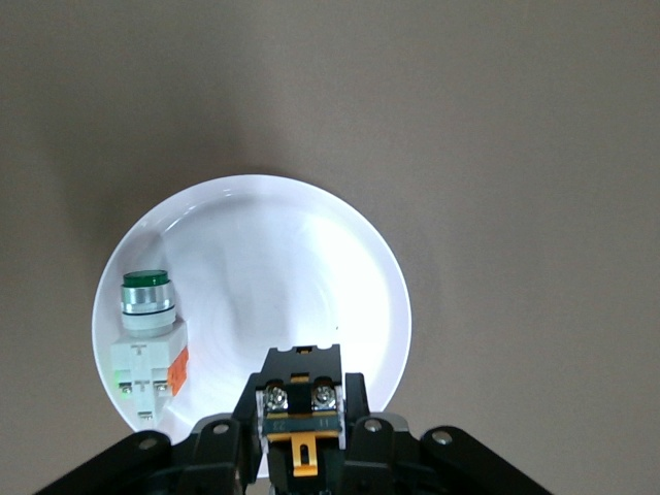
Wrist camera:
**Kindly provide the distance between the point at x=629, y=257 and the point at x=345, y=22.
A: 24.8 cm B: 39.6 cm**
A

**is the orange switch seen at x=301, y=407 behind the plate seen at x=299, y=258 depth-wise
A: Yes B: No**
B

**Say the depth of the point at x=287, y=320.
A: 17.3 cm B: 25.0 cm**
B

